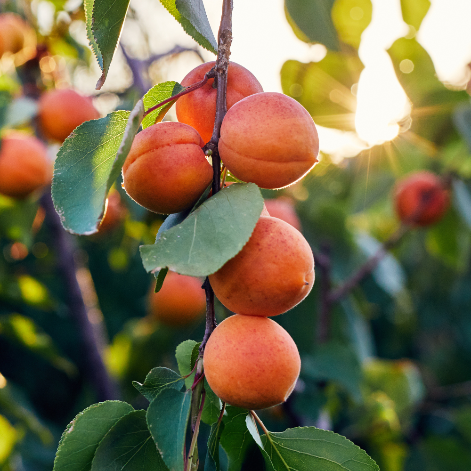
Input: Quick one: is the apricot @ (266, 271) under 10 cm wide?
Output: Yes.
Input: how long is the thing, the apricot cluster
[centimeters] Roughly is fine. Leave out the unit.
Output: 16
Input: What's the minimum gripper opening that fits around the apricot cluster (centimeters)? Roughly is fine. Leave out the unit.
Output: 8
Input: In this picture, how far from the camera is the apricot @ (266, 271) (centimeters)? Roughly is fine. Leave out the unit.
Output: 31
